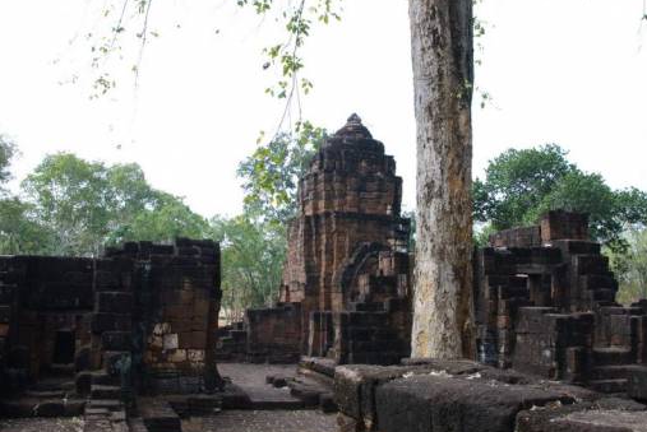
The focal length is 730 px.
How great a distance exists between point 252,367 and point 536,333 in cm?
1061

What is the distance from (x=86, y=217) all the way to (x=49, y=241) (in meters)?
3.86

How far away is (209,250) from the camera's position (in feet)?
48.2

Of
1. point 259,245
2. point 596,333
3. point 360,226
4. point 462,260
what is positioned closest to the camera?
point 462,260

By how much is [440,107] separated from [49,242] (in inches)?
1710

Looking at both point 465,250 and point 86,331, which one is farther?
point 86,331

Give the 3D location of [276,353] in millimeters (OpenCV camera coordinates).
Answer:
(-1561, 4558, 24323)

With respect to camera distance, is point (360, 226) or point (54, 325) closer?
point (54, 325)

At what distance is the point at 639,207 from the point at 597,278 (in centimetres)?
1668

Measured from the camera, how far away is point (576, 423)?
9.61 feet

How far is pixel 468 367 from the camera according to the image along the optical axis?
16.3ft

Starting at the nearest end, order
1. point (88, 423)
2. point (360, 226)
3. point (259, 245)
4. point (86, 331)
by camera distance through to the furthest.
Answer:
point (88, 423), point (86, 331), point (360, 226), point (259, 245)

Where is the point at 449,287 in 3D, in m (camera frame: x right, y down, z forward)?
(1.35, 0.76, 7.82)

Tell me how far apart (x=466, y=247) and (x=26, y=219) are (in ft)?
141

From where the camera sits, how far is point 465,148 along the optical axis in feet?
26.3

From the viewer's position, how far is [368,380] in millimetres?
4762

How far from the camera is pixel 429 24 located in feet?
26.4

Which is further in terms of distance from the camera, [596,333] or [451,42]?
[596,333]

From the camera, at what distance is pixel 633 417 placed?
10.8 ft

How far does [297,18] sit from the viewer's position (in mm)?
10002

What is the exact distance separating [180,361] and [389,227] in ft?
42.9

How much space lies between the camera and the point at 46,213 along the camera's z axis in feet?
161

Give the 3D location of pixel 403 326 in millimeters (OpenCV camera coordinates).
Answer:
(2030, 2802, 18543)
